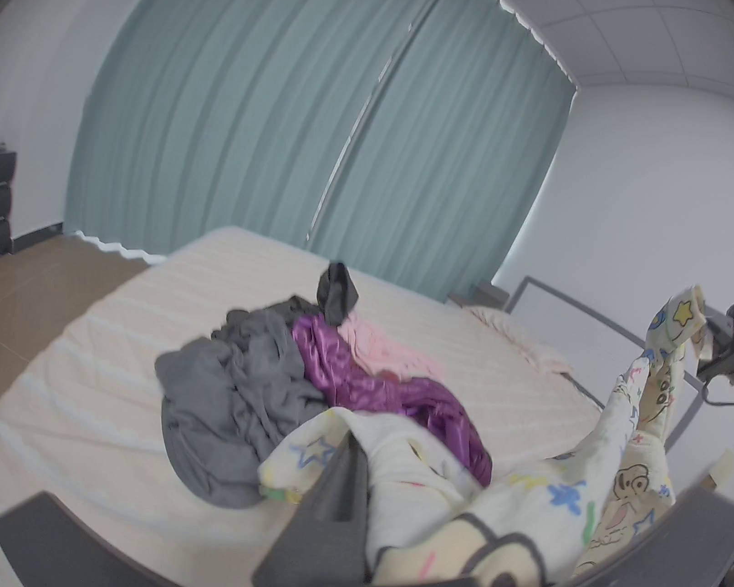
Point (519, 307) is at a depth of 1.61 m.
Point (221, 407) is at a depth of 0.19 m.
Point (425, 145) is at a depth of 1.34 m.
